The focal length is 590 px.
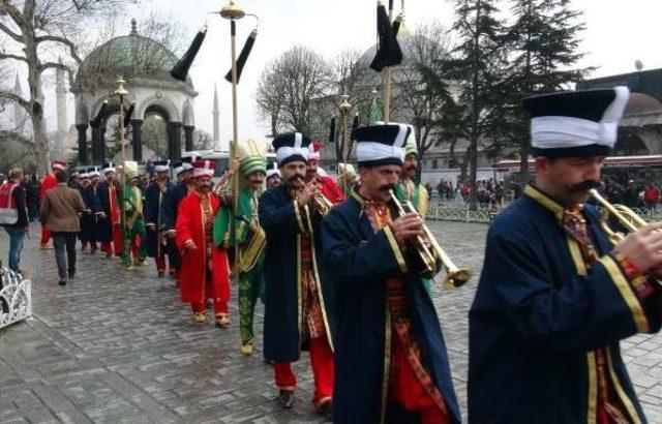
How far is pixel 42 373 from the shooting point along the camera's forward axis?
5879 millimetres

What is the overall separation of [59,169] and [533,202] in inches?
441

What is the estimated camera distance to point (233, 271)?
746 centimetres

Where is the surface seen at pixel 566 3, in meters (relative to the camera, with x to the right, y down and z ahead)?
(11.73, -10.39, 29.62)

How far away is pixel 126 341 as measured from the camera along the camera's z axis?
7.11 metres

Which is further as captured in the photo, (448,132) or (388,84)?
(448,132)

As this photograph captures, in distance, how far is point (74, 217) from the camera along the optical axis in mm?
11133

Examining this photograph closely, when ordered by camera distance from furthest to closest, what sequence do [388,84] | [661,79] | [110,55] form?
[661,79] → [110,55] → [388,84]

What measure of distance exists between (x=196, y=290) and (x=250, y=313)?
2137 millimetres

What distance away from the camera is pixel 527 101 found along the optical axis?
2309 mm

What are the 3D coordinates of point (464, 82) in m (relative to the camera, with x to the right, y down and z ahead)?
(7.30, -7.07, 32.38)

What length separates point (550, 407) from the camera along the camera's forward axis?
7.25 feet

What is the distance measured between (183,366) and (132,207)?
7934mm

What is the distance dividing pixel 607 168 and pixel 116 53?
26.2m

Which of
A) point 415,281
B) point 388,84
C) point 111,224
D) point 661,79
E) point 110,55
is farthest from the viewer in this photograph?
point 661,79

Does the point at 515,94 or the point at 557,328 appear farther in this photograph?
the point at 515,94

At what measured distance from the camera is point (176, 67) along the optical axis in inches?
264

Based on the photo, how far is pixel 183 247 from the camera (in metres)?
7.98

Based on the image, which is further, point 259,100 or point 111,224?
point 259,100

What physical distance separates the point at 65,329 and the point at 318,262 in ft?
14.4

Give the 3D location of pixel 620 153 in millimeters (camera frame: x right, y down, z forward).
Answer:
(19365, -3914, 39812)

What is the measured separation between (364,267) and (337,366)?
687mm

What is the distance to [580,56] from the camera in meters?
30.0
